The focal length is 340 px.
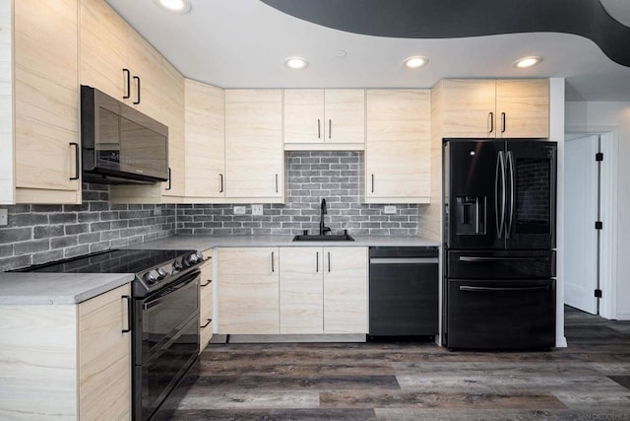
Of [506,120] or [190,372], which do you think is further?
[506,120]

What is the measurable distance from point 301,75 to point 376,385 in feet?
7.98

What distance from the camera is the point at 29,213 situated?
173 cm

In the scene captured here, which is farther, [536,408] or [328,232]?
[328,232]

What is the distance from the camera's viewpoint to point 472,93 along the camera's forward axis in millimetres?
2871

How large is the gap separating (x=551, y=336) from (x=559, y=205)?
1.10 meters

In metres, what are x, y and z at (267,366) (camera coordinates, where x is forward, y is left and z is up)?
(2.56, 0.36, -1.18)

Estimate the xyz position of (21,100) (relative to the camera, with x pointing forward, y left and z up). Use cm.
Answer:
(128, 112, 42)

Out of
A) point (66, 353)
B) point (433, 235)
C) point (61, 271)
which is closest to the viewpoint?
point (66, 353)

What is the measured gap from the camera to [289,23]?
6.61 ft

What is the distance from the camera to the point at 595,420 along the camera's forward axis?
1913 mm

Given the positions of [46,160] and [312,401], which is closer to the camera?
[46,160]

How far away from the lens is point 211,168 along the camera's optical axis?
303 centimetres

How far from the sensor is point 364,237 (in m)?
3.34

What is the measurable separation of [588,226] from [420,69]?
111 inches

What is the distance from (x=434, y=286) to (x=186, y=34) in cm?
266

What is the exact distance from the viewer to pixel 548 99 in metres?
2.88

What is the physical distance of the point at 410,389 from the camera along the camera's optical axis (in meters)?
2.23

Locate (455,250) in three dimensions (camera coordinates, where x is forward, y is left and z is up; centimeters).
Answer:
(278, -116, -33)

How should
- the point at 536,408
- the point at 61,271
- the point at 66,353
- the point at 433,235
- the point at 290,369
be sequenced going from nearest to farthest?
the point at 66,353 → the point at 61,271 → the point at 536,408 → the point at 290,369 → the point at 433,235

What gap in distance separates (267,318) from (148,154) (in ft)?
5.35

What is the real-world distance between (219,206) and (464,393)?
264 centimetres

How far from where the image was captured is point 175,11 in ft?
6.24
